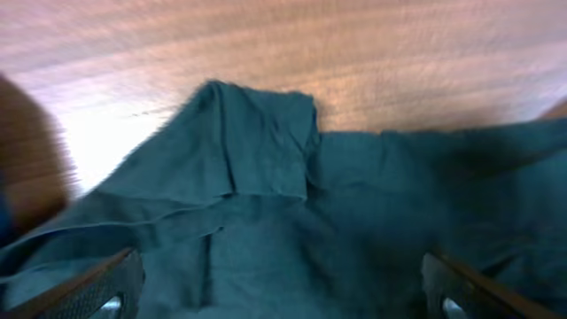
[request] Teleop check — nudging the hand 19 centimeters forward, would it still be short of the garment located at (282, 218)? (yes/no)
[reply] No.
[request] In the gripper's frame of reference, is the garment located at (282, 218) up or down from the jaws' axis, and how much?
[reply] 5.2 centimeters down.
